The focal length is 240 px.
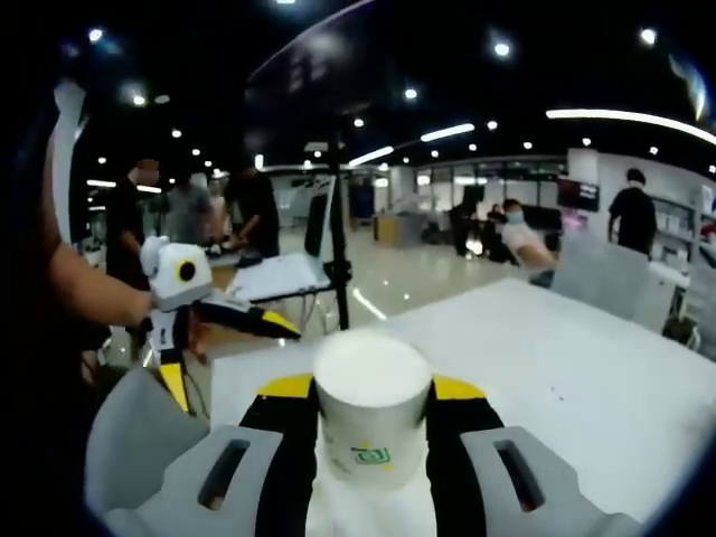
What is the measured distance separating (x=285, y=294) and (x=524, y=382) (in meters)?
0.561

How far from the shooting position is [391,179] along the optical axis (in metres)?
5.556

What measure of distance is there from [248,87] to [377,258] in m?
4.054

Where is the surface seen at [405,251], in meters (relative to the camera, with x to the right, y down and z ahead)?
(0.799, -0.451, 5.085)

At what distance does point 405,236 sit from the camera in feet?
17.308

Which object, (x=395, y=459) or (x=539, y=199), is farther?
(x=539, y=199)

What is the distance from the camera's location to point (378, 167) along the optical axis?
5435 mm

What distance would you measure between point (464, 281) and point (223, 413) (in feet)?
11.453

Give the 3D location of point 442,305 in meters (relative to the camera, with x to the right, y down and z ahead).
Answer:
(0.244, 0.112, 0.751)

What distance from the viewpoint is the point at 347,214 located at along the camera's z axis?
19.291 feet

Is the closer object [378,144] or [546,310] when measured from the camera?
[546,310]

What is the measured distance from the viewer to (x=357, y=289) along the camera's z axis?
3.202 metres

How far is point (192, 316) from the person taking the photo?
8.91 inches

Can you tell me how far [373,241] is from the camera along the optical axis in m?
6.100

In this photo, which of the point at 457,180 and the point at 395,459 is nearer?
the point at 395,459

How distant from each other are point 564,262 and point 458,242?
167.73 inches

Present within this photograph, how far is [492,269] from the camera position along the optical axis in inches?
152.17
